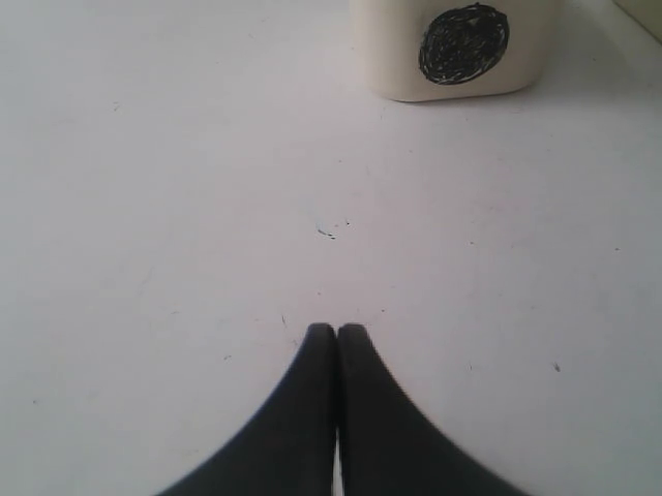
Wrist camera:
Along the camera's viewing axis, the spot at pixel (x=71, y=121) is 43.4 cm out.
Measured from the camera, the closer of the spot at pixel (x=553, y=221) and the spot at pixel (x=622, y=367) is the spot at pixel (x=622, y=367).
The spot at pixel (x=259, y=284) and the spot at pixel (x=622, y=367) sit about 18.9 cm from each other.
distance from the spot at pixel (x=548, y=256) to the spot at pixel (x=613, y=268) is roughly 3.4 cm
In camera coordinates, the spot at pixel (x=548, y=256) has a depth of 29.7 cm.
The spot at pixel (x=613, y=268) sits 28.8 cm from the camera.
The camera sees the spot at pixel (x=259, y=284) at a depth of 29.2 cm.
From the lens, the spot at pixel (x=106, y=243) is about 32.4 cm away.
